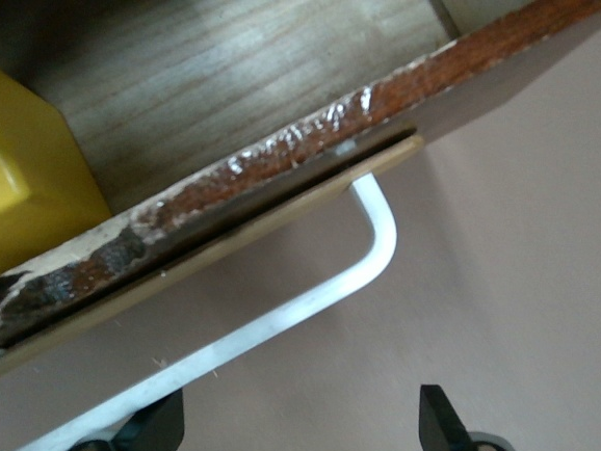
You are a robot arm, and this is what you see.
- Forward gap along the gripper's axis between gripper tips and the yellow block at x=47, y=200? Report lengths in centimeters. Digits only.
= 1.4
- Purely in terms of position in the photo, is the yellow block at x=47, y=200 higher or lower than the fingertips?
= higher
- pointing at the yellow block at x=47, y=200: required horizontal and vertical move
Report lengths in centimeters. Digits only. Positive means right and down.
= (-10.9, -8.4)
